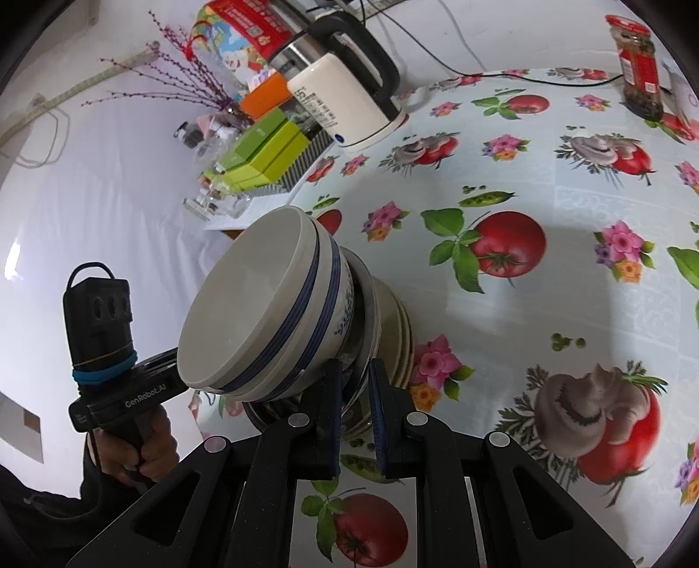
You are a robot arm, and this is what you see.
Point (361, 294) is further than point (283, 513) by how much? roughly 9.9 centimetres
Point (513, 245) is further than point (387, 503) by how much? roughly 3.3 centimetres
Point (418, 165) is further than point (253, 251) by how much? roughly 13.1 centimetres
How far does point (281, 101) lie from the point of view of this shot? roughly 53.3 centimetres
So how far is point (283, 513) from point (361, 294)? roughly 11.2 centimetres
How far apart are point (387, 503) and point (253, 251) in real space, point to point? roughly 20.3 centimetres
